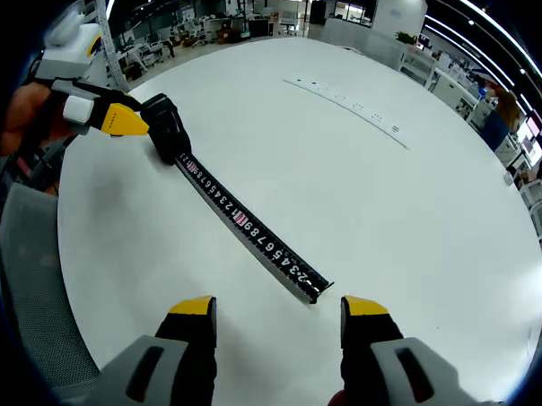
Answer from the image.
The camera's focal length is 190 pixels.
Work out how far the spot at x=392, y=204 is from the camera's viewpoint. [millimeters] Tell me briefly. About 206 millimetres from the camera.
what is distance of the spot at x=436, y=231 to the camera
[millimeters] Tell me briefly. 185 millimetres, roughly.
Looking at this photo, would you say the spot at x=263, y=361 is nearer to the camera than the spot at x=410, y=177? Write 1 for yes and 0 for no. 1
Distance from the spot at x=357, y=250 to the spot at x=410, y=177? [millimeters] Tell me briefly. Around 159 millimetres.
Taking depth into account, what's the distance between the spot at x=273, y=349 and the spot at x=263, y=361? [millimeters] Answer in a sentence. My estimate is 16 millimetres.
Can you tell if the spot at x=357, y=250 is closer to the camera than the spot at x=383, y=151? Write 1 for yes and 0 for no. 1
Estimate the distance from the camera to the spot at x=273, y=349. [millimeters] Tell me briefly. About 132 millimetres.
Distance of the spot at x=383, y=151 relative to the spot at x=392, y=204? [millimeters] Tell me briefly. Just about 102 millimetres.
